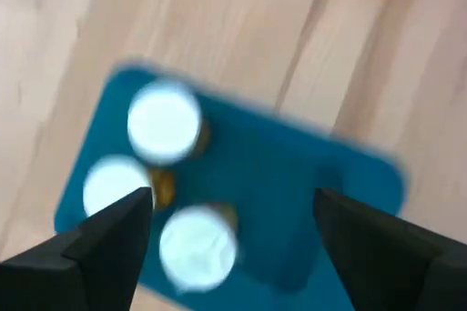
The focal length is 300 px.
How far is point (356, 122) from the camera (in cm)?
21.7
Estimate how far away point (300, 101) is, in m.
0.223
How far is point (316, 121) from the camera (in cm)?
22.2
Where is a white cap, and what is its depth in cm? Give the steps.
Position in the image: (198, 246)
Opposite edges: (198, 205), (198, 290)
Apparent size = 290 - 205 = 85 px
True size ~ 4.7 cm
Distance = focal length * true size / apparent size = 300 * 4.7 / 85 = 16.6 cm
